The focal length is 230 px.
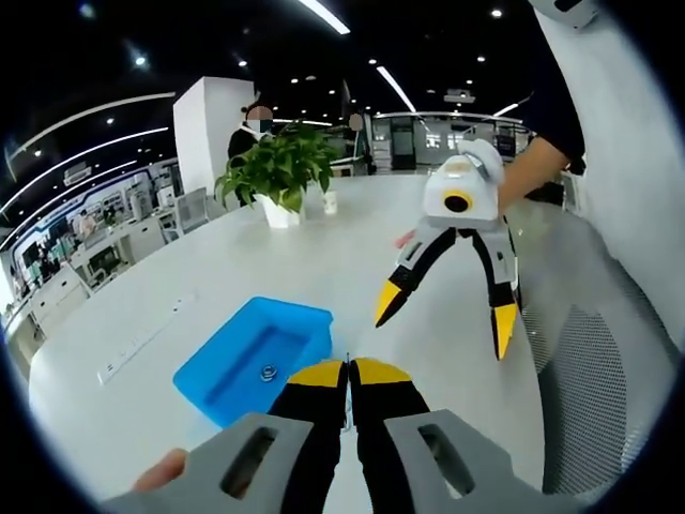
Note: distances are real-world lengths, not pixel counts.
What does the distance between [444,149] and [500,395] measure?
599.9 cm

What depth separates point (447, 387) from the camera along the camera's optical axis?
0.618 ft

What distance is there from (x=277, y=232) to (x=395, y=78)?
4696mm

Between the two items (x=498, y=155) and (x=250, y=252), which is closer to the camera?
(x=498, y=155)

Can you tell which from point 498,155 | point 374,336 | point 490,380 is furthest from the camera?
point 374,336

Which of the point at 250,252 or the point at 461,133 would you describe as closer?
the point at 250,252

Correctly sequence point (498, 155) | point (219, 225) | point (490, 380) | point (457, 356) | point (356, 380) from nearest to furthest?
1. point (356, 380)
2. point (498, 155)
3. point (490, 380)
4. point (457, 356)
5. point (219, 225)

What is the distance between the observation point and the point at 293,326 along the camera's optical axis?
0.28 meters

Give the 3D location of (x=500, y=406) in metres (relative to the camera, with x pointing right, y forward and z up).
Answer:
(0.152, 0.148, -0.148)

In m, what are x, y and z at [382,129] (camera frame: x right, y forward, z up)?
(0.938, 5.204, 3.376)

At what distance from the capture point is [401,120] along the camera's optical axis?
16.149 ft

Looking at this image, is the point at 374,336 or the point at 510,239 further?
the point at 374,336

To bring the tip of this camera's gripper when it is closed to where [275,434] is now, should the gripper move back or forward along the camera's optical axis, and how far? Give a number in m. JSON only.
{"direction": "back", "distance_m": 0.067}

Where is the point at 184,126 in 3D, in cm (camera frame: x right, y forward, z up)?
(-243.9, 230.8, 196.5)

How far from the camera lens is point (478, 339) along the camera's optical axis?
0.767ft

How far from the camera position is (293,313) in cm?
26.7

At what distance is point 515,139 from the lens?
3.87m

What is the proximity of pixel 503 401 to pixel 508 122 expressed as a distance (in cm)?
633.3

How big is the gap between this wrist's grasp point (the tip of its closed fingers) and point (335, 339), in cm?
16.7

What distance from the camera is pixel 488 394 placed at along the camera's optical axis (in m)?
0.17

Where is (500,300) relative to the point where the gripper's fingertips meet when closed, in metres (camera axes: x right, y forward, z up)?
(0.131, 0.048, 0.021)

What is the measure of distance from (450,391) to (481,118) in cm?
621.9

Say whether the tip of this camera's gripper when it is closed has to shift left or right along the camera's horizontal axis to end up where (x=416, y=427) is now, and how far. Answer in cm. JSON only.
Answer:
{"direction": "right", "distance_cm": 1.6}

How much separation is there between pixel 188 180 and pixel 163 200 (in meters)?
0.53

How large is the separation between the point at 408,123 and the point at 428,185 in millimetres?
5987

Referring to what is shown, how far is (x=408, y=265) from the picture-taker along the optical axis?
231mm

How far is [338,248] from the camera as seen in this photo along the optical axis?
0.52m
